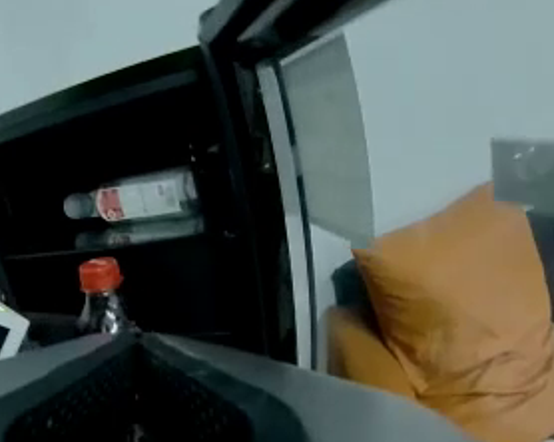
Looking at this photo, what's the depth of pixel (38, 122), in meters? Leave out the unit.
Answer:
0.226
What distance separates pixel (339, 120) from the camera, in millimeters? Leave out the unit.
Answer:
164
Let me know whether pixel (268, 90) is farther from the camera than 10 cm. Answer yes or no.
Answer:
Yes.
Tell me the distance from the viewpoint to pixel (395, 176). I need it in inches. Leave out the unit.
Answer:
25.8
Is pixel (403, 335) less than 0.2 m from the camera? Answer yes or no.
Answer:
No.
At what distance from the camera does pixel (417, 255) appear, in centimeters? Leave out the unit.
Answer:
56.9
